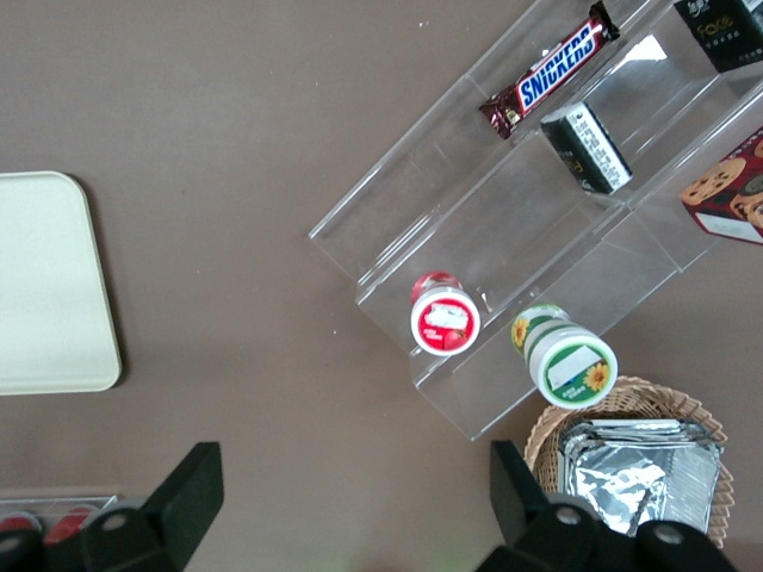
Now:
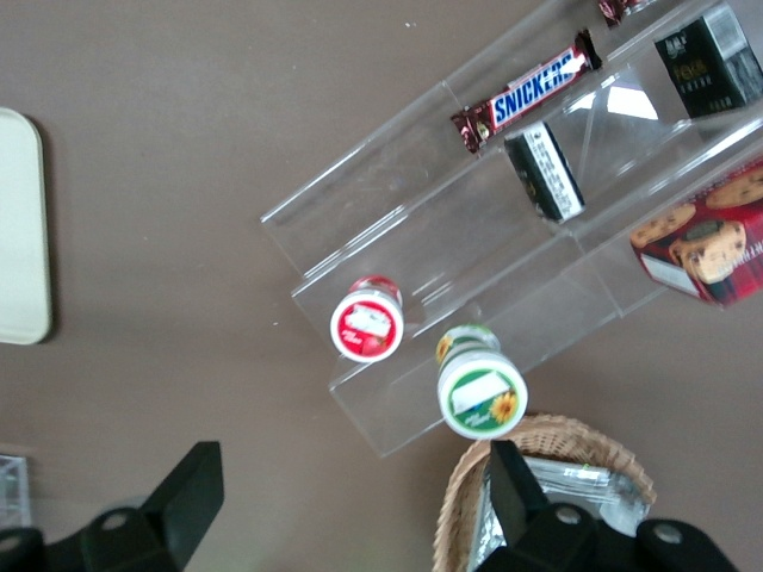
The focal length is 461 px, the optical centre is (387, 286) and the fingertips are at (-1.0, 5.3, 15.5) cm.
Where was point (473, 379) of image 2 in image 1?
[566, 356]
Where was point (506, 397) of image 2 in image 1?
[598, 367]
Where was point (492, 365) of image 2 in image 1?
[582, 339]
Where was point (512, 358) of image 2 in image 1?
[590, 329]
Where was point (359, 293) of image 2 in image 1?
[434, 292]
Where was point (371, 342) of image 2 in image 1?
[452, 336]
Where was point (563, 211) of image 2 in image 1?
[612, 183]
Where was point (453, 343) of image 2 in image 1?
[531, 324]
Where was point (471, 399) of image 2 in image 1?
[566, 374]
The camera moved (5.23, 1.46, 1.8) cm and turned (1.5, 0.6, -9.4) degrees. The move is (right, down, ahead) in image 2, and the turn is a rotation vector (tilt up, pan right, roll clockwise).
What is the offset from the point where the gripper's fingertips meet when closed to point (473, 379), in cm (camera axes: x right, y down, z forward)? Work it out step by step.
Match in image 1: (566, 356)
Lens distortion: small
With the camera's turn undone = (566, 356) rotated by (-1.5, -0.6, 9.4) degrees = (547, 396)
Parallax in x = 547 - 473 = 74 px
Pixels from centre = 547 - 387 = 160 px
Depth = (focal length * move right - pixels from centre * move ahead) / parallax = (461 * 5.23 - 160 * 1.8) / 74 = (2411.03 - 288) / 74 = 2123.03 / 74 = 28.7 cm
Right of the camera = (x - centre x) * depth / focal length = (473 - 387) * 28.7 / 461 = 5.4 cm
Down from the camera = (y - centre y) * depth / focal length = (379 - 286) * 28.7 / 461 = 5.8 cm
Offset = (right, down, depth) - fingertips = (5.4, 5.8, 28.7) - (-1.0, 5.3, 15.5) = (6.4, 0.5, 13.2) cm
Would the fingertips close on that exact spot? no
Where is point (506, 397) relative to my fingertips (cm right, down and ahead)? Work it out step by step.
Match in image 1: (598, 367)
Lens distortion: small
With the camera's turn undone = (598, 367) rotated by (-1.5, -0.6, 9.4) degrees = (576, 412)
Parallax in x = 576 - 506 = 70 px
Pixels from centre = 576 - 387 = 189 px
Depth = (focal length * move right - pixels from centre * move ahead) / parallax = (461 * 5.23 - 189 * 1.8) / 70 = (2411.03 - 340.2) / 70 = 2070.83 / 70 = 29.6 cm
Right of the camera = (x - centre x) * depth / focal length = (506 - 387) * 29.6 / 461 = 7.6 cm
Down from the camera = (y - centre y) * depth / focal length = (397 - 286) * 29.6 / 461 = 7.1 cm
Offset = (right, down, depth) - fingertips = (7.6, 7.1, 29.6) - (-1.0, 5.3, 15.5) = (8.6, 1.8, 14.1) cm
Would the fingertips close on that exact spot? no
